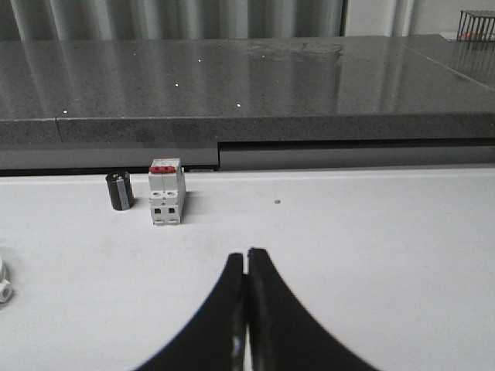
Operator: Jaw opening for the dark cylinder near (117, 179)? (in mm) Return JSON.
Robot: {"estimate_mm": 27}
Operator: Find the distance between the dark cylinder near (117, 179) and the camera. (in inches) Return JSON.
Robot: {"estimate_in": 19.2}
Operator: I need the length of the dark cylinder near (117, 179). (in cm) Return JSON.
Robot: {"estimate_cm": 5.1}
